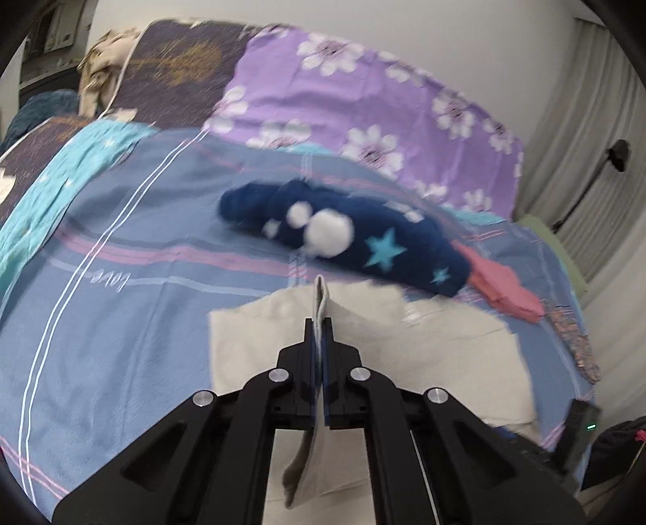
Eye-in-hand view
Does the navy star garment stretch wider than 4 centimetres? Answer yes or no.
Yes

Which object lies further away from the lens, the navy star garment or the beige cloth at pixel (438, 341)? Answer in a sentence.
The navy star garment lies farther out.

